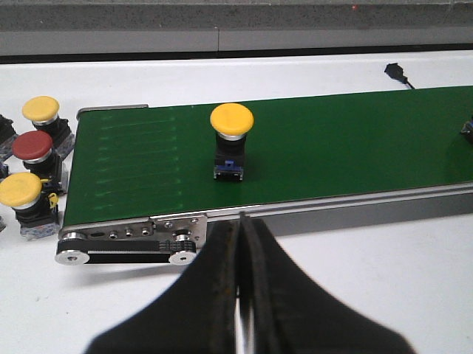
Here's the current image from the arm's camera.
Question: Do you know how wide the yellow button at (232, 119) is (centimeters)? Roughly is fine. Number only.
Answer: 4

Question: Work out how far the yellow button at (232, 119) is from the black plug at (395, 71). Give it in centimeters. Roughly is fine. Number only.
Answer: 41

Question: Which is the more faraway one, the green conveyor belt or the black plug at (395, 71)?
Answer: black plug

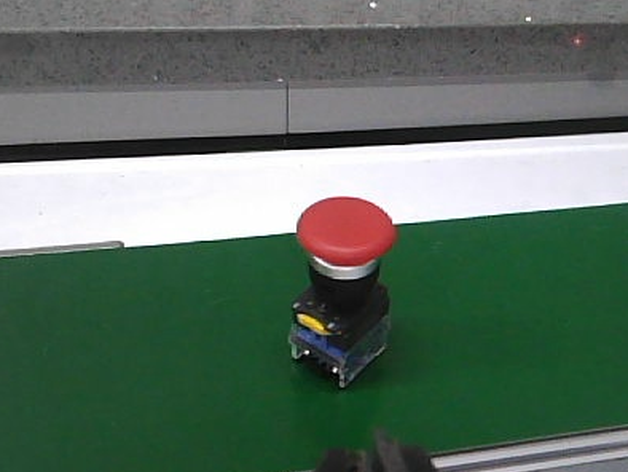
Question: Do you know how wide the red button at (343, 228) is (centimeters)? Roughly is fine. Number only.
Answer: 4

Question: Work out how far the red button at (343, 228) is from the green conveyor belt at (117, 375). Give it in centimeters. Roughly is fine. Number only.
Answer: 12

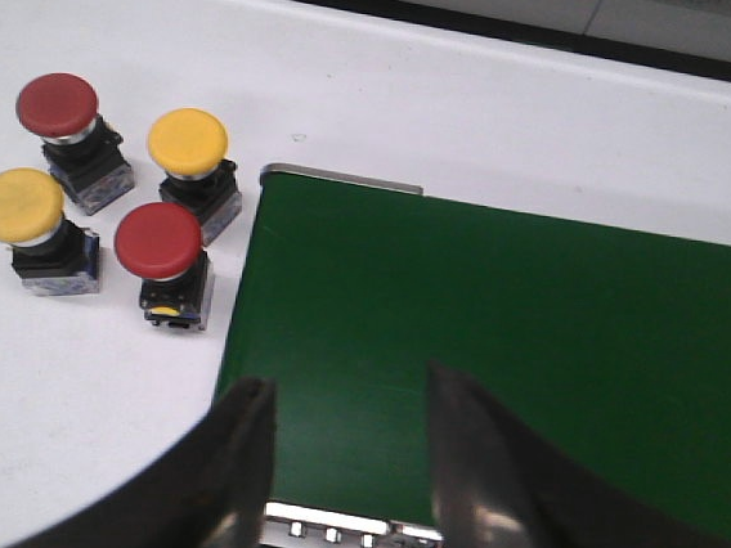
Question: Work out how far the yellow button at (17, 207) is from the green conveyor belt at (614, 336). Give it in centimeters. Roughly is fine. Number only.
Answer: 28

